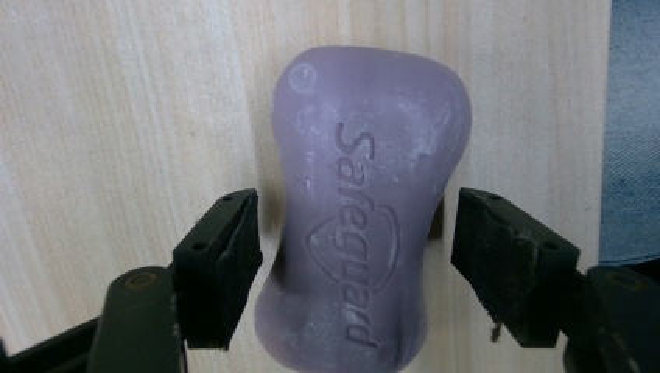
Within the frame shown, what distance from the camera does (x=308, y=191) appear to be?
3.17 inches

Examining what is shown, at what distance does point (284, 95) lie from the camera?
0.08 metres

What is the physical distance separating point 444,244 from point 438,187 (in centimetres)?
4.0

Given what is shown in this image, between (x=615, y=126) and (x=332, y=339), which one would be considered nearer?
(x=332, y=339)

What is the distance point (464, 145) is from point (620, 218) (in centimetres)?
14.6

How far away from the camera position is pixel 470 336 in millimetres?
123

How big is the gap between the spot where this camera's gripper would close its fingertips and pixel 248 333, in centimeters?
6.1

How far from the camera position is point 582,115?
4.16 inches

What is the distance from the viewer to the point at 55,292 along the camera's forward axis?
0.12 m

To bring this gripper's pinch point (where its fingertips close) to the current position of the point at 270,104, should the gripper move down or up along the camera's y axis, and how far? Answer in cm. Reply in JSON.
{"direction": "up", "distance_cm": 3.3}

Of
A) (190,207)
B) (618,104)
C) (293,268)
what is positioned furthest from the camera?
(618,104)

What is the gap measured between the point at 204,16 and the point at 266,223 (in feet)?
0.22

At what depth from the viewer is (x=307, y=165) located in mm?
79

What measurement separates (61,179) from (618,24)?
0.753 ft

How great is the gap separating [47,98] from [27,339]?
89 mm

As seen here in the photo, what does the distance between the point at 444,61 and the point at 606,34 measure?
0.05 m

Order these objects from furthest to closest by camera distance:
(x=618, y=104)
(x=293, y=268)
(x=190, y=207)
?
(x=618, y=104), (x=190, y=207), (x=293, y=268)

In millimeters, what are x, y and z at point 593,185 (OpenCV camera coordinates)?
(87, 0, 111)

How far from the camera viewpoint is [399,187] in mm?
79

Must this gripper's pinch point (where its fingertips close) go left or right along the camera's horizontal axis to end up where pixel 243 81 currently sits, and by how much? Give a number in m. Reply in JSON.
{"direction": "left", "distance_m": 0.036}

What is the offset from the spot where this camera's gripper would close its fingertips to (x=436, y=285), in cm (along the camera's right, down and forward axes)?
(2.8, 2.7, 0.5)

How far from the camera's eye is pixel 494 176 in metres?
0.11

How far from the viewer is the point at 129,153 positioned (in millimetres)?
109

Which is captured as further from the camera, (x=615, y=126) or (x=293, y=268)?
(x=615, y=126)

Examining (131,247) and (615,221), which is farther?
(615,221)

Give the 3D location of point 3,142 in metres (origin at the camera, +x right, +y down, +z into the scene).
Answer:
(-0.105, -0.014, 0.108)

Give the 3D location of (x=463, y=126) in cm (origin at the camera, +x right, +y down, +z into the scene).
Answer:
(3.2, -1.4, 8.0)
